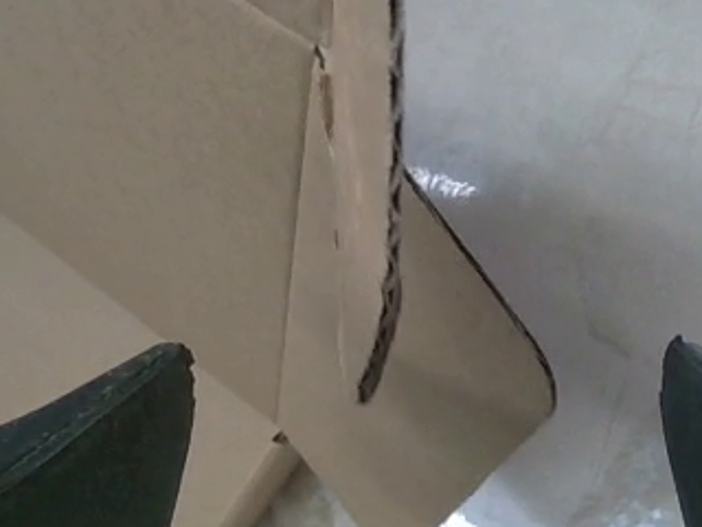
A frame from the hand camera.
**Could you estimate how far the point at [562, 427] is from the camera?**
Around 28.4cm.

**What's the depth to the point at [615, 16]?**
Close to 30.2cm.

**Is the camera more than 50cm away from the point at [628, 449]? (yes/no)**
No.

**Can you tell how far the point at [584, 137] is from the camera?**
Approximately 29.9cm.

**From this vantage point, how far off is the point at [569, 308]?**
It's roughly 29.0cm from the lens.

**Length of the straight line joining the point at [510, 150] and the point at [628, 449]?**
Best guess: 11.5cm.

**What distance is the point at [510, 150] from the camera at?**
Roughly 31.6cm from the viewpoint.

